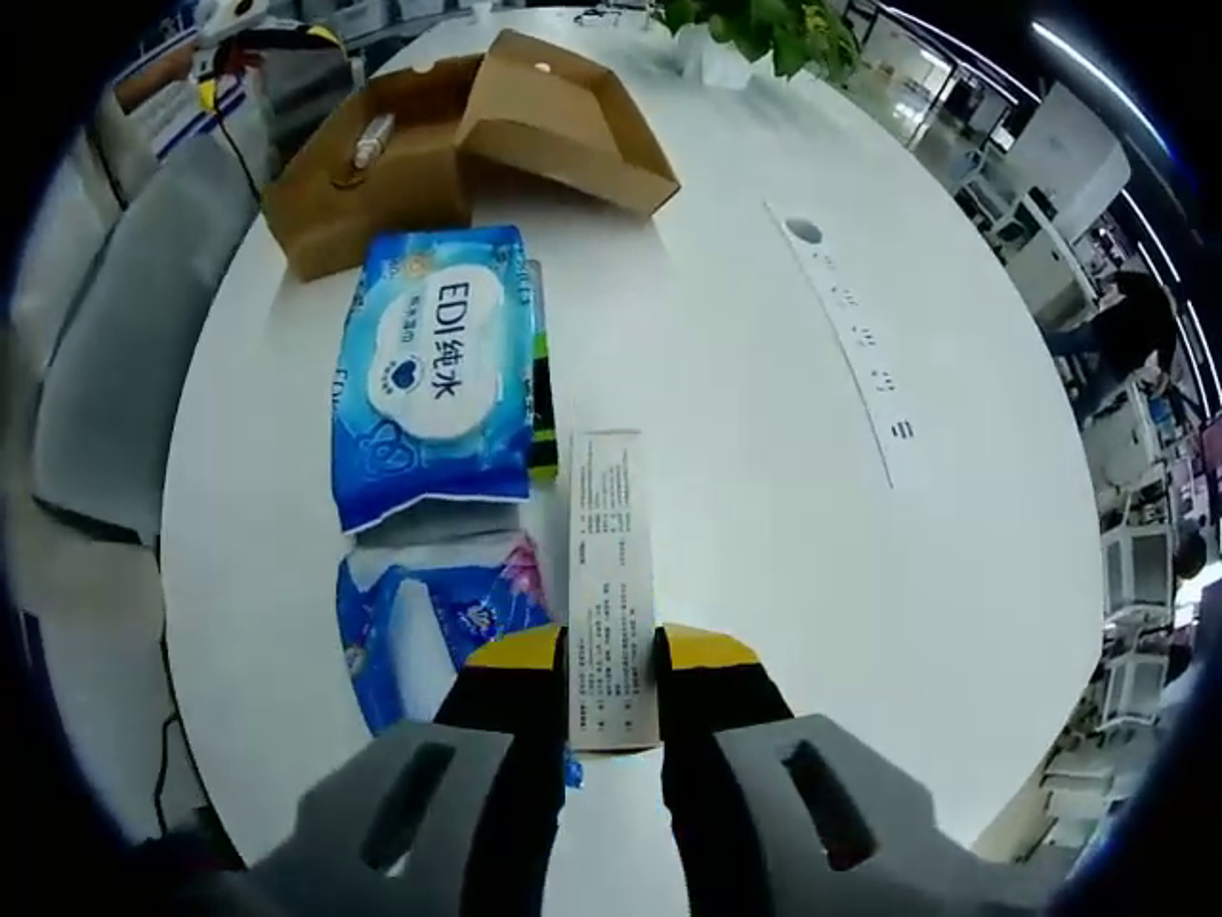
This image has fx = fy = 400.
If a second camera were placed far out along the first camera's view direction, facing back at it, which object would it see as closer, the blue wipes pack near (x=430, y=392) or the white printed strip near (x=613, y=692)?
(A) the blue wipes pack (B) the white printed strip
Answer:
A
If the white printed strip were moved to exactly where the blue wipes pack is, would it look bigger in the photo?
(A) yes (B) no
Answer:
B
